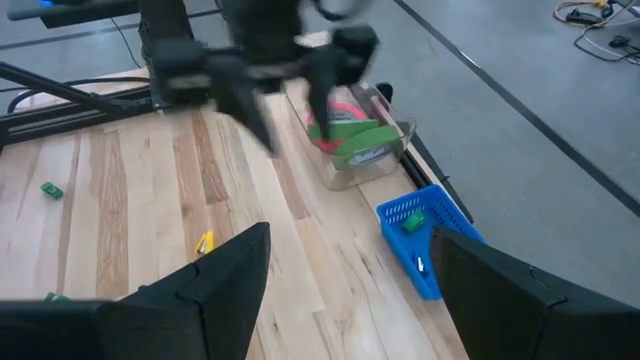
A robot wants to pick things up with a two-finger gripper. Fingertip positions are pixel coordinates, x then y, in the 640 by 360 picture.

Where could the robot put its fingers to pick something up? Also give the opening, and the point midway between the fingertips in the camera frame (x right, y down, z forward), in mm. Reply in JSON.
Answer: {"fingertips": [[379, 202], [428, 233]], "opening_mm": 89, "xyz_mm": [129, 56, 509]}

